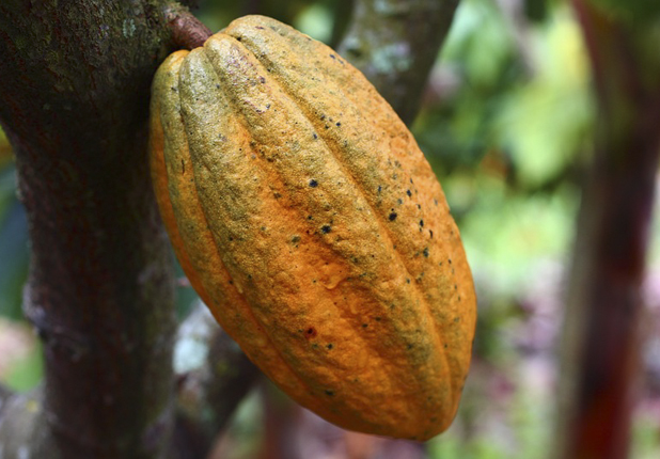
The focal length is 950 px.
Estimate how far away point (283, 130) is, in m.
0.350
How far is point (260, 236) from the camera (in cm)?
34.9
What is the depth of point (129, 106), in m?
0.369
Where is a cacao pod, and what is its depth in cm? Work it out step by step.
Location: (314, 227)
Edges: (205, 45), (436, 432)
Apparent size = sqrt((436 - 205)^2 + (432 - 45)^2) = 451 px
Physical size: about 17.0 cm
Depth = focal length * physical size / apparent size = 950 * 17.0 / 451 = 35.8 cm
